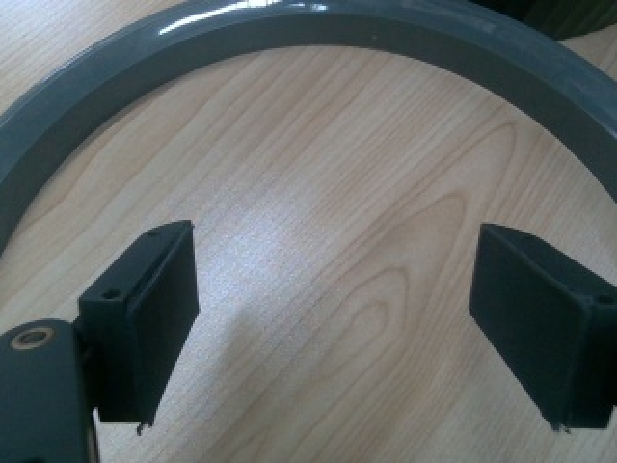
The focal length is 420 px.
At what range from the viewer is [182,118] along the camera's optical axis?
163mm

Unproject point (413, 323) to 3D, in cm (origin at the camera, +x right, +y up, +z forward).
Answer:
(3.4, -3.0, 13.7)

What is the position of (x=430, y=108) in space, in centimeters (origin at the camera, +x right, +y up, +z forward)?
(4.9, 4.9, 16.8)

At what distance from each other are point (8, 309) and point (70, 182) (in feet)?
0.161

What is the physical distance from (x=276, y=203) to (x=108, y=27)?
11.4cm

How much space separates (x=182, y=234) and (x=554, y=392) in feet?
0.262

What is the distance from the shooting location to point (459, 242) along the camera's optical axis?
0.485 ft

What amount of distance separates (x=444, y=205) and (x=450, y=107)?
0.044 meters

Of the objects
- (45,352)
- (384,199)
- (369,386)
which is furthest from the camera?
(384,199)

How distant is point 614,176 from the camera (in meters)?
0.152

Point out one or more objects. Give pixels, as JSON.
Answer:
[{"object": "grey ring", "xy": [429, 39]}]

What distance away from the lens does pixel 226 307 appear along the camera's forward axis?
13.7 cm

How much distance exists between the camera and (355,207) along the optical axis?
0.152m

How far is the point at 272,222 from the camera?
0.488ft

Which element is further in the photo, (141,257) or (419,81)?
(419,81)

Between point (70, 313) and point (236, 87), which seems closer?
point (70, 313)

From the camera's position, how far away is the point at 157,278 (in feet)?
0.258

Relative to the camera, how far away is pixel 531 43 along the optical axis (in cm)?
15.7
